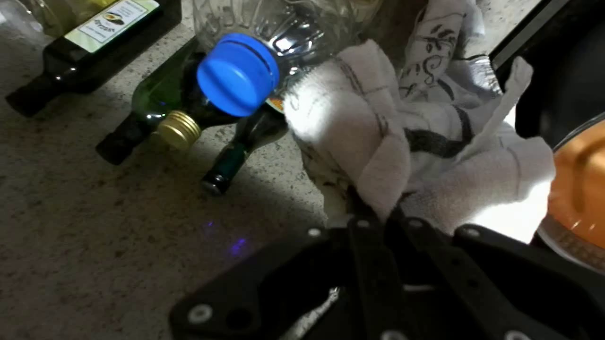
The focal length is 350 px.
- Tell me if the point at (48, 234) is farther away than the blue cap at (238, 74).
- Yep.
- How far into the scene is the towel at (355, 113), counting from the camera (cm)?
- 15.2 centimeters.
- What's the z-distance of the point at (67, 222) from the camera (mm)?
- 385 millimeters.
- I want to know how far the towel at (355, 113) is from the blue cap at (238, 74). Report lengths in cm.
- 7.1 centimeters.
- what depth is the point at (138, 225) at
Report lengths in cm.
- 40.2 centimeters.
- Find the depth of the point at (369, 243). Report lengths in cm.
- 11.2 centimeters.
